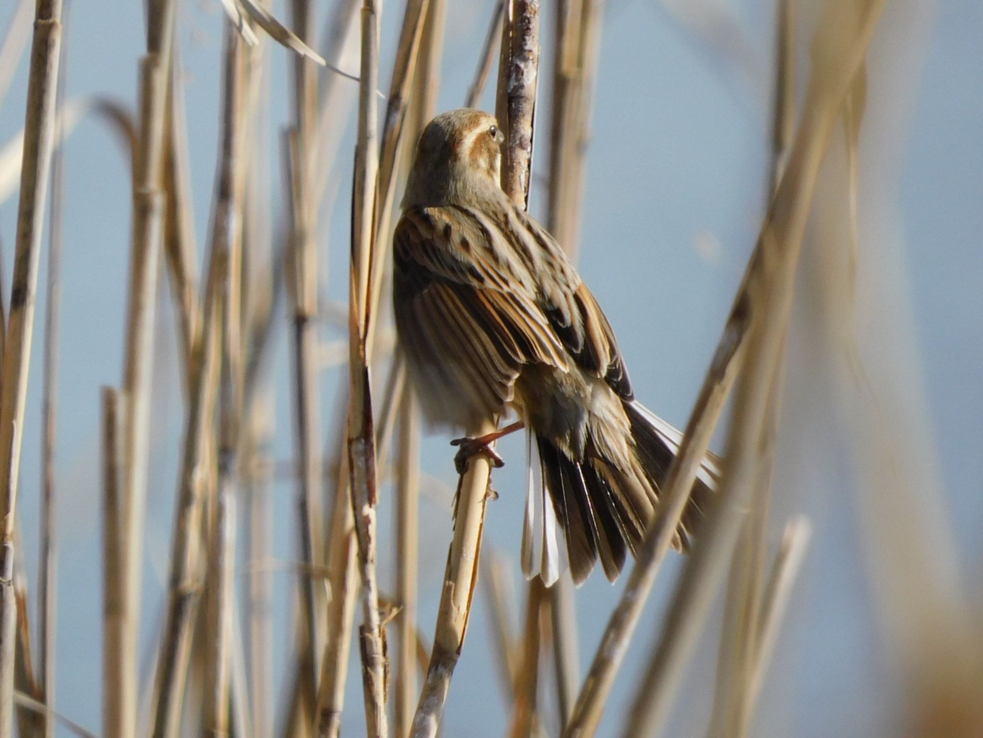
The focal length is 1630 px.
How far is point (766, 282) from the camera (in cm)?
29.1
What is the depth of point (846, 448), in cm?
26.7
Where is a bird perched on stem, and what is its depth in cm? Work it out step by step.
Location: (523, 356)
Endpoints: (421, 136), (625, 557)
Span in the image = sqrt((625 - 421)**2 + (557 - 136)**2) = 468 px
Actual span ~ 13.0 cm
Depth = focal length * actual span / span in the image = 1630 * 13.0 / 468 = 45.3 cm
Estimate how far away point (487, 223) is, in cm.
49.3
